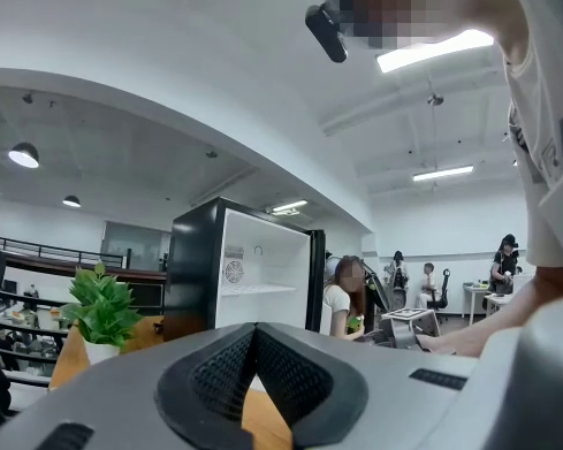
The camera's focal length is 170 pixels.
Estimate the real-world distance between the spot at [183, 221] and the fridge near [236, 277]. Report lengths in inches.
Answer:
approximately 11.0 in
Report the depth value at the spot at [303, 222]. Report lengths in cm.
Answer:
approximately 573.8 cm
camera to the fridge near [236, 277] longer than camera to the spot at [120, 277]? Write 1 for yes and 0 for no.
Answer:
0
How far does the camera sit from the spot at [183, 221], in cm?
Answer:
approximately 48.7 cm
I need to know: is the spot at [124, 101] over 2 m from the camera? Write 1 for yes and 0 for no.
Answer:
0
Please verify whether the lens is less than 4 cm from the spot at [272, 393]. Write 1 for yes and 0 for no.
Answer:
0
